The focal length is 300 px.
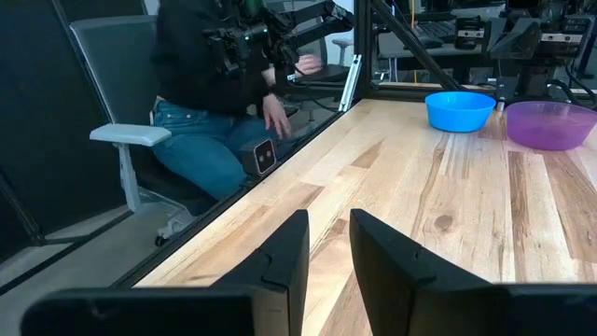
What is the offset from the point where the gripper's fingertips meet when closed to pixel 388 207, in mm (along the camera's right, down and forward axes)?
(97, 29, 267)

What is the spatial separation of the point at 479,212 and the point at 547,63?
417 millimetres

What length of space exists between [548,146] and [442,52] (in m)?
0.73

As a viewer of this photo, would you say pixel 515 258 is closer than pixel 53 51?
Yes

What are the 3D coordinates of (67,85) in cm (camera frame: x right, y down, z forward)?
(-97.3, -35.0, 125.5)

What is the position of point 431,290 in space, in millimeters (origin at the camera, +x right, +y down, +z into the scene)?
(24, 22, 55)

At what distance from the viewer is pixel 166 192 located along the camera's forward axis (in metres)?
0.76

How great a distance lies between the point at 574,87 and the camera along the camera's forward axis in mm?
641

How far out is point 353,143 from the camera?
56.3 cm

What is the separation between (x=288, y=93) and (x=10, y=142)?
1.12m

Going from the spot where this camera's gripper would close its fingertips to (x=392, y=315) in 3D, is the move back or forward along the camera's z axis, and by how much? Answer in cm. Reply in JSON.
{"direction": "back", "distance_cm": 3.9}

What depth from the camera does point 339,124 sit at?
0.66 m

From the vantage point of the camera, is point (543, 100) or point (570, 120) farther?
point (543, 100)

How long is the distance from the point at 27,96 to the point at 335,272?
1.46 metres

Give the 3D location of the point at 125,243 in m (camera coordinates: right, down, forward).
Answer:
(-0.767, 0.321, 1.318)

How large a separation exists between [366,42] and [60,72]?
1.24 metres

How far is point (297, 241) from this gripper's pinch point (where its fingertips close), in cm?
3.3

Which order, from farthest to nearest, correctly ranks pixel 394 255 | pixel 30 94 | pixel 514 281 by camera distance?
pixel 30 94, pixel 514 281, pixel 394 255

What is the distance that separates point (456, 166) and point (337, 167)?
0.18 meters

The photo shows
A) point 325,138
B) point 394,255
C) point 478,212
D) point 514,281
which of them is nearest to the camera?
point 394,255

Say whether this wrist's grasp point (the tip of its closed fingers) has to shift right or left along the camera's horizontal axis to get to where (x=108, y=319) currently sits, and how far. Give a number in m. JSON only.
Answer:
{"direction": "left", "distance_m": 0.034}

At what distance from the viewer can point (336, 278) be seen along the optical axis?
11.22 inches

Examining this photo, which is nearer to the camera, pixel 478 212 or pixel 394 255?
pixel 394 255

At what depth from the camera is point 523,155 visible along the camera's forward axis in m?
0.47

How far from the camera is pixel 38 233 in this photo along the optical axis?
130.4 cm

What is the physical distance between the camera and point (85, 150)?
1353 mm

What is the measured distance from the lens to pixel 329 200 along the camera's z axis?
401mm
